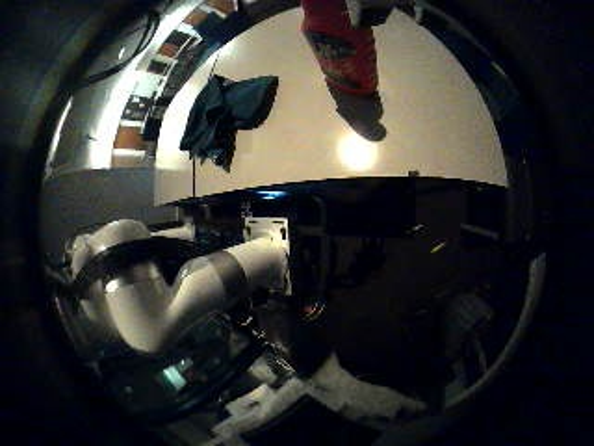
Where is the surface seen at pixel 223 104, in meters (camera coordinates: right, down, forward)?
(-0.184, -0.293, 0.265)

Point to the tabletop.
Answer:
(435, 103)

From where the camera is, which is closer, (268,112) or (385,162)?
(385,162)

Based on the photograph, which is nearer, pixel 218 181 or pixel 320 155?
pixel 320 155

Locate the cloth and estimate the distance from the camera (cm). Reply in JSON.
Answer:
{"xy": [225, 112], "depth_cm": 26.9}

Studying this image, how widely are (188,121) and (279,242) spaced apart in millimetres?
469

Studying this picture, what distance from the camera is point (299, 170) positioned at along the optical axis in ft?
0.810

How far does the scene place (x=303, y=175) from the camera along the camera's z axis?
245 millimetres

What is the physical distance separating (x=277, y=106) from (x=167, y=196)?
739 mm

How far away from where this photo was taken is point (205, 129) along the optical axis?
0.314 metres

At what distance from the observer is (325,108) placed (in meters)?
0.210

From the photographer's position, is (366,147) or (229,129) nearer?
(366,147)

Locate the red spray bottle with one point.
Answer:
[342,41]

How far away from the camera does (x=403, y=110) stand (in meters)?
0.151

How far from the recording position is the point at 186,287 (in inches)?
5.85

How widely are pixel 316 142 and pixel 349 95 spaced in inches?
4.37

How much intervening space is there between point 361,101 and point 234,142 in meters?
0.301

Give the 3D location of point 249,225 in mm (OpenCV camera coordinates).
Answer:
(-124, 16, 364)

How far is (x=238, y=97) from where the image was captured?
255 mm

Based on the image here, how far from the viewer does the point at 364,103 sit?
0.584 feet
